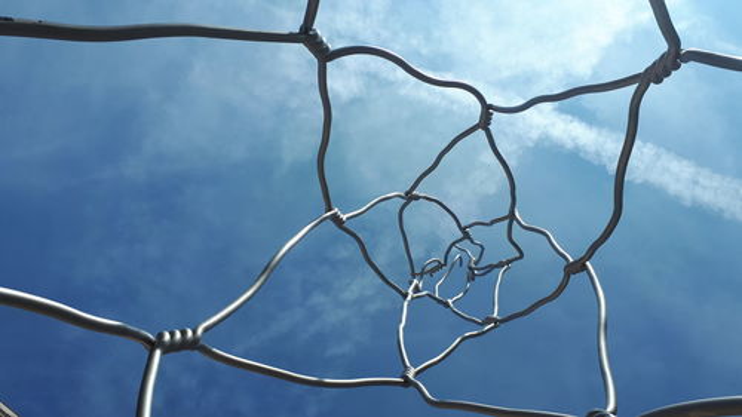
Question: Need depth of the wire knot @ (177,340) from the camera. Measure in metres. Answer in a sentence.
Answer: The wire knot @ (177,340) sits about 2.36m away.

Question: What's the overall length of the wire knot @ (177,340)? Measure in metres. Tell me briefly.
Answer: Around 0.12m, longest side.

